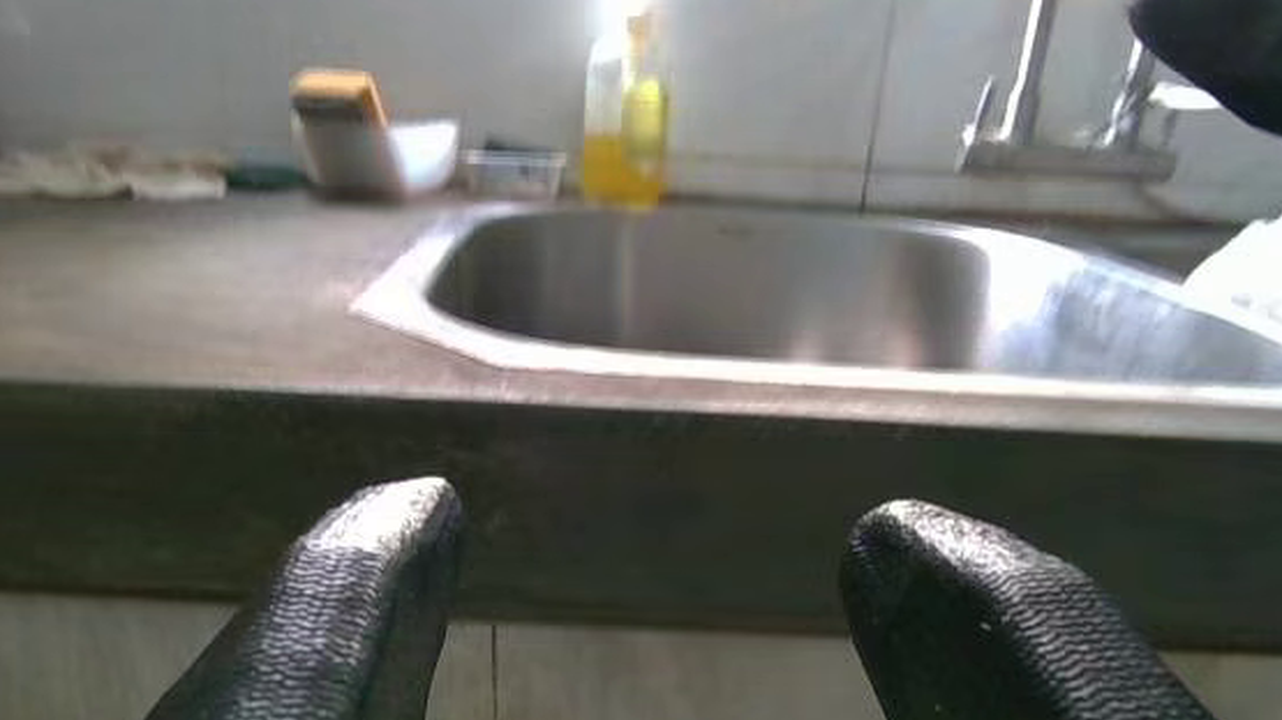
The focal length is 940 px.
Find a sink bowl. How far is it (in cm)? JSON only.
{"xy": [705, 291], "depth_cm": 78.5}
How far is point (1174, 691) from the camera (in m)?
0.064
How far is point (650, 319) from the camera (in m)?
0.785
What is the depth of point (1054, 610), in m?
0.072
